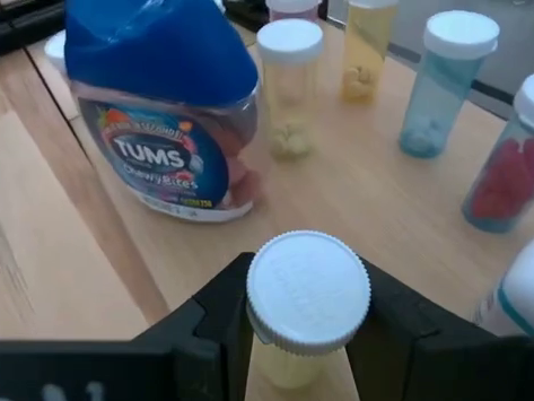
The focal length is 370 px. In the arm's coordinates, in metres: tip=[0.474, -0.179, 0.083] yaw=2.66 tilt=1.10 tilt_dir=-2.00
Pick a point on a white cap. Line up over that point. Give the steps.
White cap: at (307, 280)
Spot straight below the gripper: (302, 366)
Error right in the image ≈ 0.003 m
Error up in the image ≈ -0.019 m (measured parallel to the ground, though from here the point appears above the landing spot)
Image right, in the arm's axes = (cos(yaw), sin(yaw)) = (cos(2.66), sin(2.66)) = (-0.886, 0.463)
Image up, in the arm's axes = (-sin(yaw), cos(yaw)) = (-0.463, -0.886)
Move = error right × image right + error up × image up = 0.003 × (-0.886, 0.463) + (-0.019) × (-0.463, -0.886) = (0.006, 0.018) m
Target = tip + move = (0.474, -0.179) + (0.006, 0.018) = (0.480, -0.161) m
Distance to move = √(0.006² + 0.018²) = 0.019 m
Lined up before moving (within 0.02 m)? 0.019 < 0.02, so yes
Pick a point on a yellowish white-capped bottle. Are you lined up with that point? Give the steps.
Yellowish white-capped bottle: at (370, 18)
Spot straight below the gripper: (302, 366)
Error right in the image ≈ 0.046 m
Error up in the image ≈ 0.128 m
Image right, in the arm's axes = (cos(yaw), sin(yaw)) = (cos(2.66), sin(2.66)) = (-0.886, 0.463)
Image up, in the arm's axes = (-sin(yaw), cos(yaw)) = (-0.463, -0.886)
Move = error right × image right + error up × image up = 0.046 × (-0.886, 0.463) + 0.128 × (-0.463, -0.886) = (-0.100, -0.092) m
Target = tip + move = (0.474, -0.179) + (-0.100, -0.092) = (0.374, -0.271) m
Distance to move = √((-0.100)² + (-0.092)²) = 0.136 m
Lined up (within 0.02 m)? 0.136 ≥ 0.02, so no
